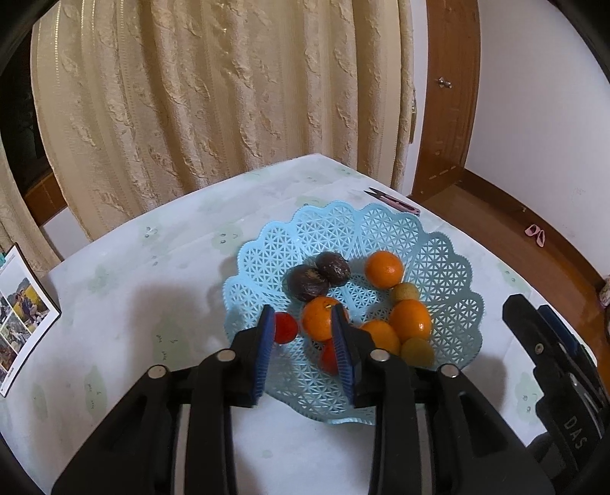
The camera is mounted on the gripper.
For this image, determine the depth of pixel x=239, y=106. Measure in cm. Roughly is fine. 47 cm
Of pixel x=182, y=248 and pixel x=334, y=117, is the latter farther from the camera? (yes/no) yes
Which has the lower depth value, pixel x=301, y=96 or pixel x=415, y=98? pixel x=301, y=96
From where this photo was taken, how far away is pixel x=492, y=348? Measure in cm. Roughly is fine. 16 cm
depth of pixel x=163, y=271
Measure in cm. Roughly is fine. 27 cm
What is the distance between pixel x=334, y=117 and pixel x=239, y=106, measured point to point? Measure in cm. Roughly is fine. 35 cm
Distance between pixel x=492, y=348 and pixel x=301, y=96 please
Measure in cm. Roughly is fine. 73 cm
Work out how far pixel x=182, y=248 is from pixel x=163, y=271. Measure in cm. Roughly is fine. 4 cm
